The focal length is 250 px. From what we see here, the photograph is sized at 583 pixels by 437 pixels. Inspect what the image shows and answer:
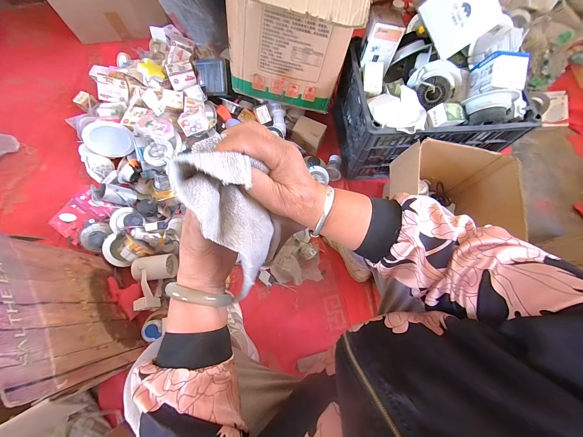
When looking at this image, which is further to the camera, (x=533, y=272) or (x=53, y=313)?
(x=53, y=313)

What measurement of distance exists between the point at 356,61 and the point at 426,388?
0.825 metres

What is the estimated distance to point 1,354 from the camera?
33.2 centimetres

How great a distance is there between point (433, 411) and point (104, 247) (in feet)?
2.809

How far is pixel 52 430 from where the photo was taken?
666 millimetres

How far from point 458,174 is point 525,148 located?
485 mm

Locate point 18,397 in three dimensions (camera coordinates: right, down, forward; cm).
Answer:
(-35.2, 23.1, 32.1)

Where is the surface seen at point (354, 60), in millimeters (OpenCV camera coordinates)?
(192, -476, 750)

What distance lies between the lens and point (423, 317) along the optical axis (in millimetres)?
297

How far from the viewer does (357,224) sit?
27.3 cm

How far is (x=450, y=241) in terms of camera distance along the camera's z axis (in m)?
0.269

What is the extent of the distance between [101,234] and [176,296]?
0.665m

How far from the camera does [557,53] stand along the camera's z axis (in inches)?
40.40

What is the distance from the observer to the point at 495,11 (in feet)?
1.927

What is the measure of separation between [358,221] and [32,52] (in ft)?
5.278

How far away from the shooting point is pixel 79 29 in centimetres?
103.4

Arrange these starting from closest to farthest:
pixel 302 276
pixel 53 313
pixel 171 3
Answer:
pixel 53 313 → pixel 302 276 → pixel 171 3

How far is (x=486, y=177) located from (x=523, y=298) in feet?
2.266

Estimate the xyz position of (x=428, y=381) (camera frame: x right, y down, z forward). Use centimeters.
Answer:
(11.4, 13.5, 20.6)

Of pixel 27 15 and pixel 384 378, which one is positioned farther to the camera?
pixel 27 15

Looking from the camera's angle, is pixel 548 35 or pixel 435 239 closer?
pixel 435 239

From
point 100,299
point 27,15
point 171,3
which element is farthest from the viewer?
point 27,15

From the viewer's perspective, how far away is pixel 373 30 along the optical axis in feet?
2.187
